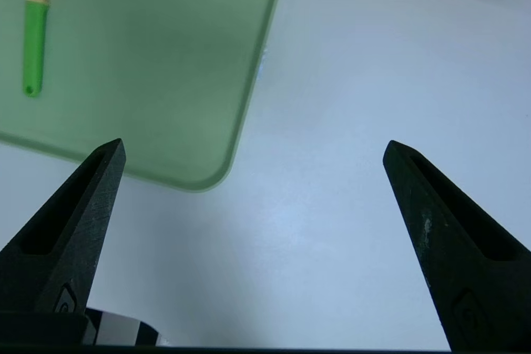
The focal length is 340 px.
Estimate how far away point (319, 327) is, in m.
0.338
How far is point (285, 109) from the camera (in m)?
0.304
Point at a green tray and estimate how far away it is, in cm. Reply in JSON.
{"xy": [156, 36], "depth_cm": 29.2}
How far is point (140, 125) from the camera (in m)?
0.304
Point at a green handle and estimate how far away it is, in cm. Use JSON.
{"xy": [34, 8], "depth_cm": 27.5}
